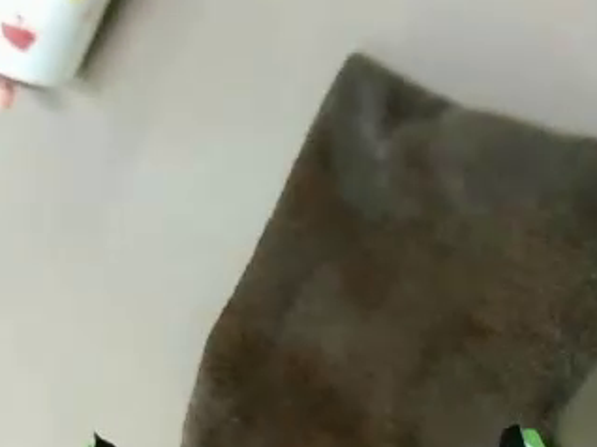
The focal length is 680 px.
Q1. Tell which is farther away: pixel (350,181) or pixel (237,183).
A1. pixel (237,183)

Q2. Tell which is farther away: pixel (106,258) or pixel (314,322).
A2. pixel (106,258)

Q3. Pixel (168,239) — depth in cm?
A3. approx. 27.2 cm

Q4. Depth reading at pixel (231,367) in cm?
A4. approx. 24.0 cm

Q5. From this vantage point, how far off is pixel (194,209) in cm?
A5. approx. 26.6 cm

